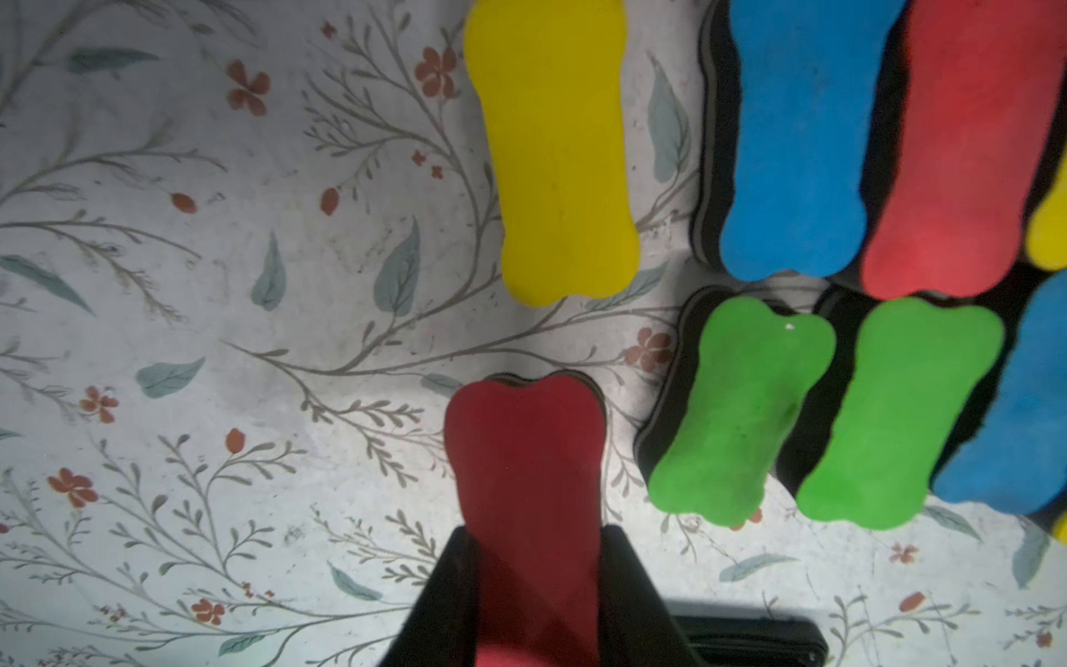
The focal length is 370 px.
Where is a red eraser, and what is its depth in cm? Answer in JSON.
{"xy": [525, 463], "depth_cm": 7.7}
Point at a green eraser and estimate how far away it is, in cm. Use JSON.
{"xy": [739, 410], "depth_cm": 11.4}
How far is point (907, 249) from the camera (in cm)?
9.6
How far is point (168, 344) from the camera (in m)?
0.137
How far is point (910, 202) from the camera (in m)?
0.092
